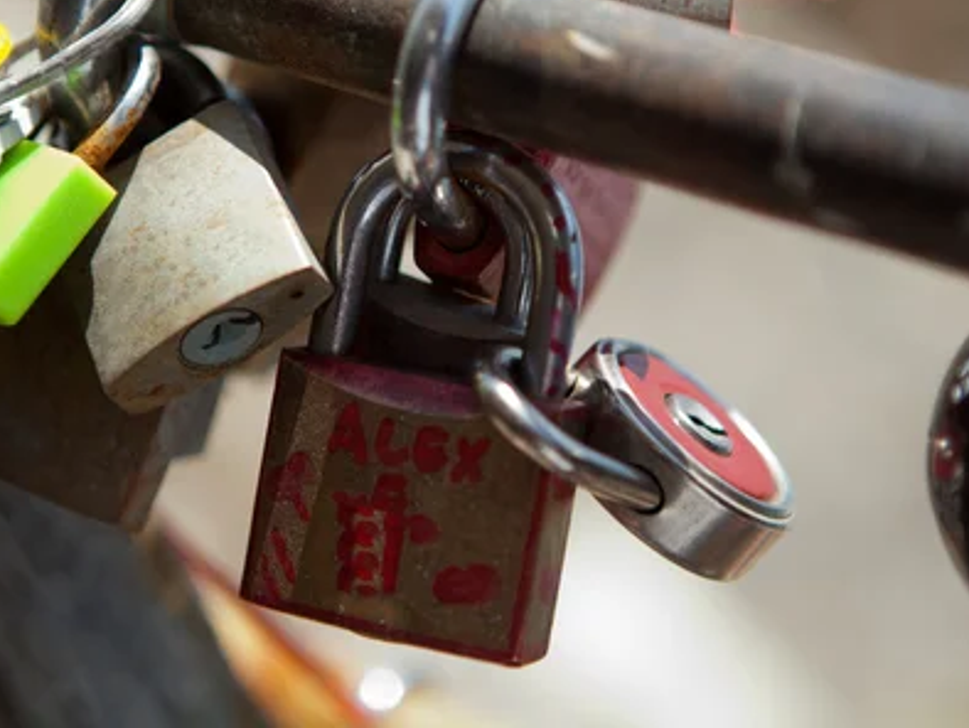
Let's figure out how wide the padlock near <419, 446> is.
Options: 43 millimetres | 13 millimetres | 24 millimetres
43 millimetres
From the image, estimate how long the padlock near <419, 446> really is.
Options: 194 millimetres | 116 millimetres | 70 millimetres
70 millimetres
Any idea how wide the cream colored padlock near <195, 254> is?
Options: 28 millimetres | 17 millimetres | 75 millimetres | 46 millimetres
46 millimetres
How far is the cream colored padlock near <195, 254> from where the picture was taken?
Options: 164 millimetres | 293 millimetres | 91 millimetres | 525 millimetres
293 millimetres
